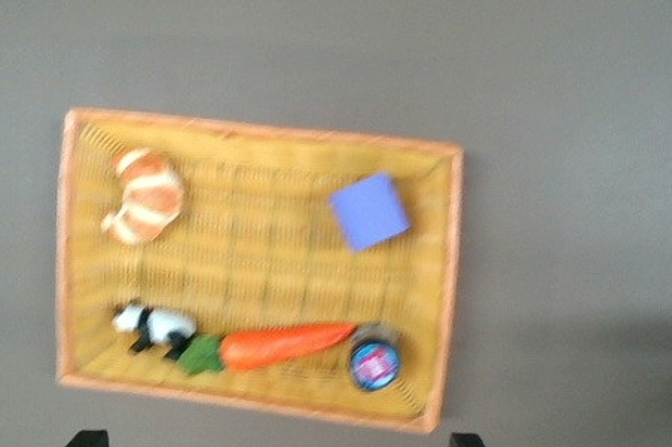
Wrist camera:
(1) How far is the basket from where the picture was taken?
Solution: About 63.0 centimeters
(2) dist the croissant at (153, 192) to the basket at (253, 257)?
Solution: About 12.6 centimeters
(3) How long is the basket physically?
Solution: About 40.1 centimeters
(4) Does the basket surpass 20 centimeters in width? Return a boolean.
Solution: True
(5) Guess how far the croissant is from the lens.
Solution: About 58.5 centimeters
